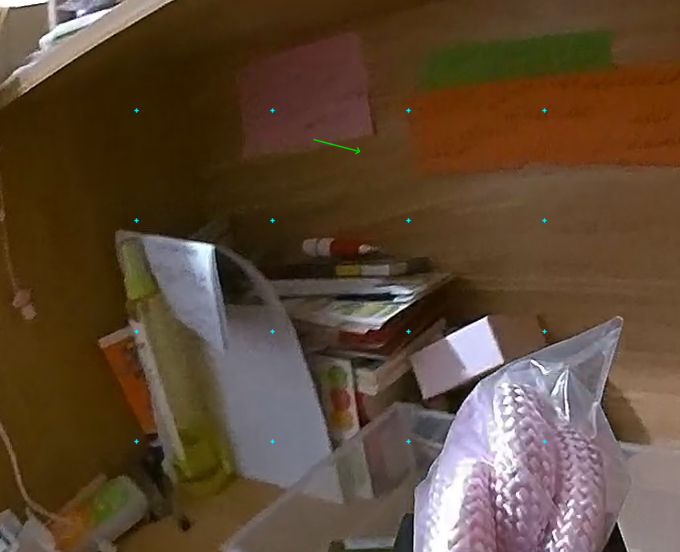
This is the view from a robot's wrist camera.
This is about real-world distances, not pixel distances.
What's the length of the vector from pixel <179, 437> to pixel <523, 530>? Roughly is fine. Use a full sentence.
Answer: Taking depth into account, pixel <179, 437> and pixel <523, 530> are 44 cm apart.
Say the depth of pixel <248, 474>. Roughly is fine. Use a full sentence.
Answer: The z-distance from the camera to pixel <248, 474> is 51 cm.
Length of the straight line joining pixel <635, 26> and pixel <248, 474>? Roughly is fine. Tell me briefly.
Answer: Straight-line distance, pixel <635, 26> to pixel <248, 474>: 45 cm.
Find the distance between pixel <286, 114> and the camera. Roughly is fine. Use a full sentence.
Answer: Along the camera's viewing axis, pixel <286, 114> is 53 cm out.
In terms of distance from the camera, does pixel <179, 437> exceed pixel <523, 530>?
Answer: yes
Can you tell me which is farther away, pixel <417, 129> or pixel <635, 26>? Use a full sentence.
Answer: Between pixel <417, 129> and pixel <635, 26>, the one lying at greater depth is pixel <417, 129>.
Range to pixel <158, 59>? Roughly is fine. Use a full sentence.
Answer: Pixel <158, 59> is at a depth of 45 cm.
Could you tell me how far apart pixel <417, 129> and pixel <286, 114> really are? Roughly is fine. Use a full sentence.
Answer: The direct distance between pixel <417, 129> and pixel <286, 114> works out to 13 cm.
